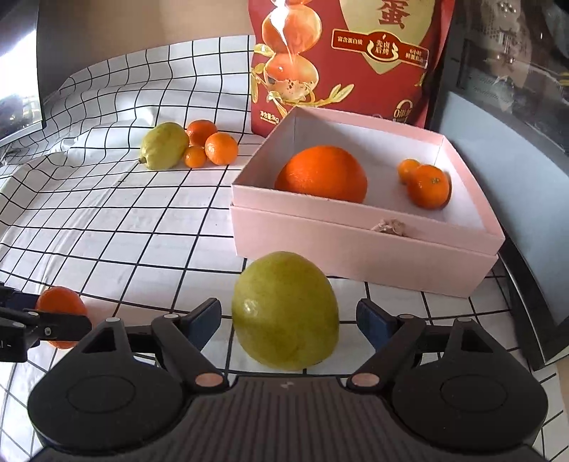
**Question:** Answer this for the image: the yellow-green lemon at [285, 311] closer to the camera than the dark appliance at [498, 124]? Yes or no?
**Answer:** Yes

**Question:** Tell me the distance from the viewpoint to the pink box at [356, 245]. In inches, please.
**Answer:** Maybe 6.9 in.

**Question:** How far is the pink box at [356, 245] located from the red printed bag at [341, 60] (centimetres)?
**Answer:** About 23.3 cm.

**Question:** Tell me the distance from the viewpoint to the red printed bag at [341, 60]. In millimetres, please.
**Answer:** Maybe 259 mm.

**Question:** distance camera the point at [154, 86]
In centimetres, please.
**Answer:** Roughly 35.8 cm from the viewpoint.

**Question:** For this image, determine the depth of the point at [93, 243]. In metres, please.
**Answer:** Roughly 0.218 m from the viewpoint.

